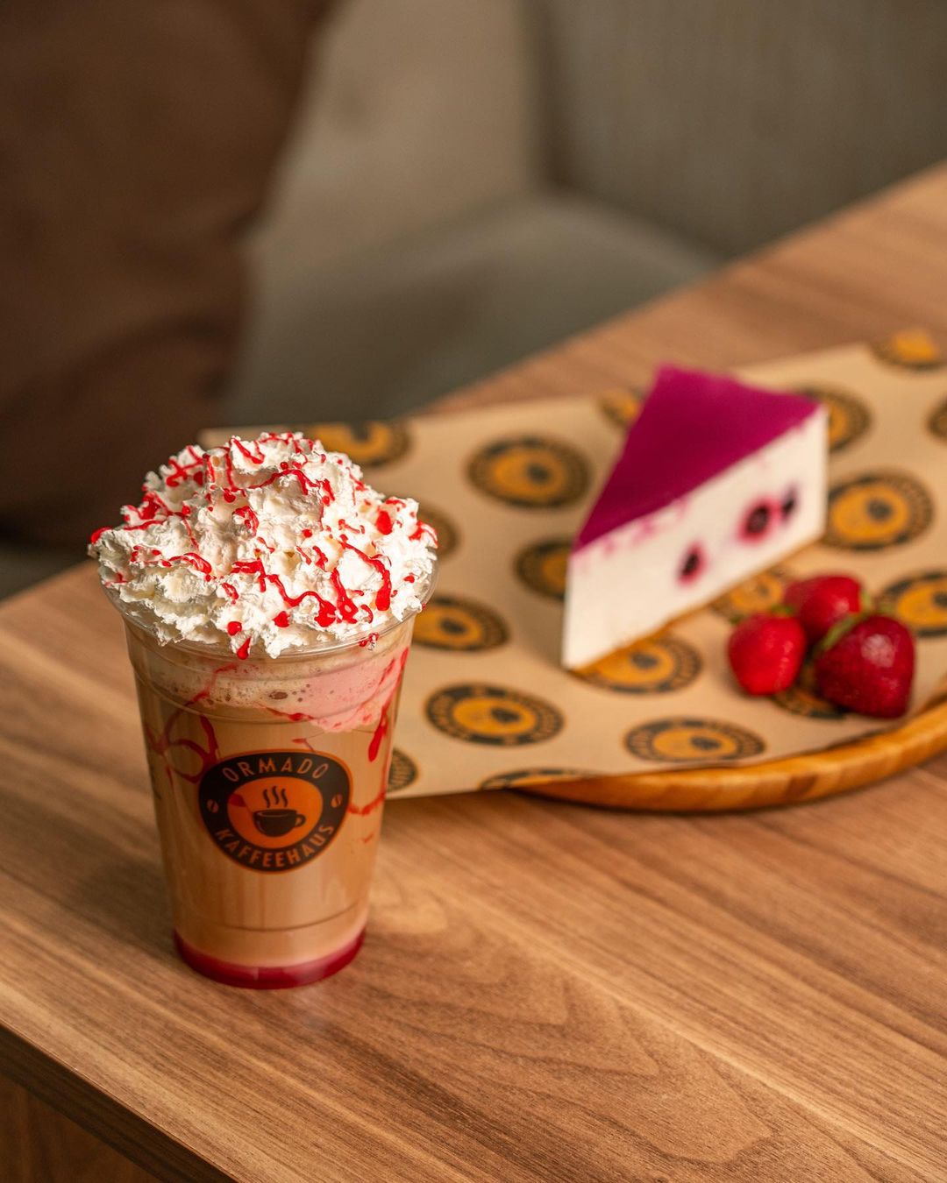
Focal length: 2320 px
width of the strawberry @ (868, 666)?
37mm.

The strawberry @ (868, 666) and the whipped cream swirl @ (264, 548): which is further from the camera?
The strawberry.

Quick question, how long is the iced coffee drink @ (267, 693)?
162mm.

